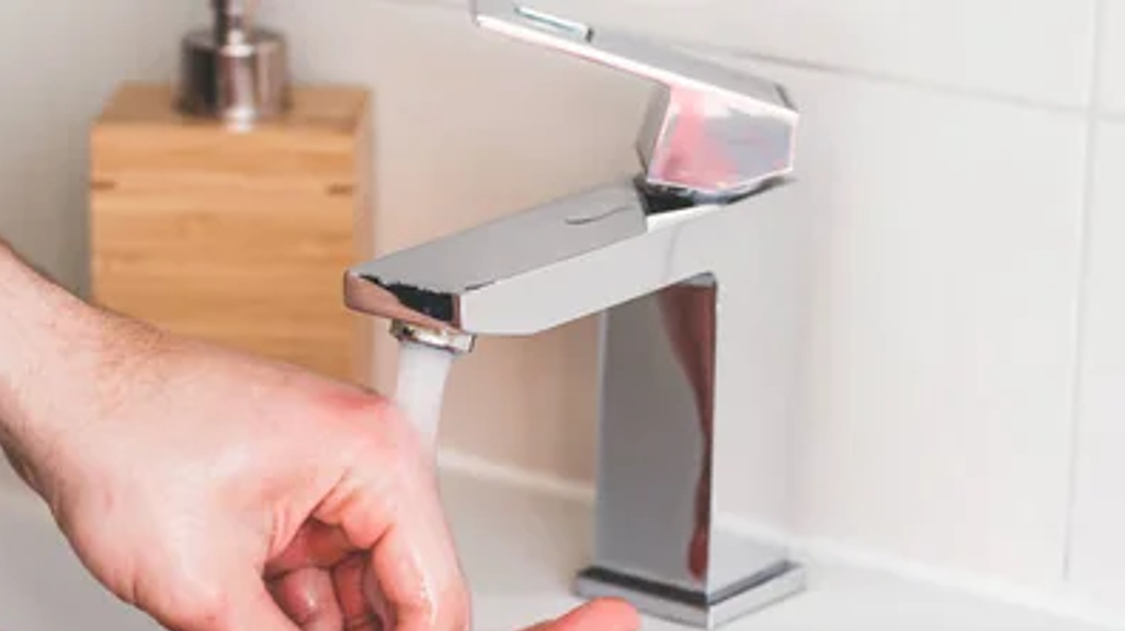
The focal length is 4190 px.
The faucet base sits 1.31 metres from the camera.
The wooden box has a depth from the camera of 1.38 metres.
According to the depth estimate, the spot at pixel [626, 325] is 1.29 metres from the camera.
